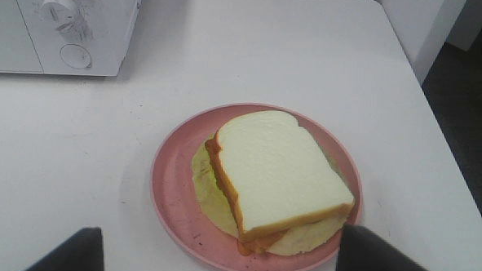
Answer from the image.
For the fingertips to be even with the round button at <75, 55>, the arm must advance 0.402m.
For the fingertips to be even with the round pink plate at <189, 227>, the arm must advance 0.239m.
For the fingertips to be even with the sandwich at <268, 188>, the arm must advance 0.229m.
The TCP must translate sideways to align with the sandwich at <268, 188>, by 0.048m to the right.
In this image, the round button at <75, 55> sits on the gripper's left.
